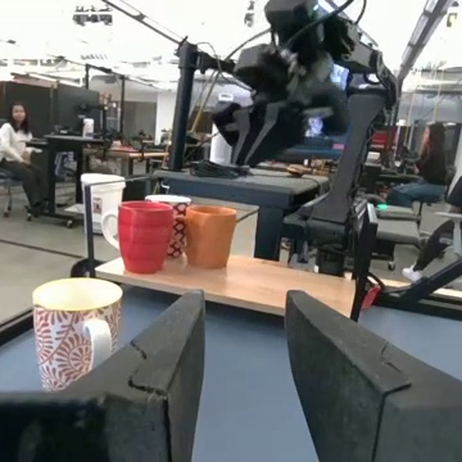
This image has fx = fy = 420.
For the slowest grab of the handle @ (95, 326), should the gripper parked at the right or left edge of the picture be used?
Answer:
right
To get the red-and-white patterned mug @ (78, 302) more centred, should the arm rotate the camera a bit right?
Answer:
no
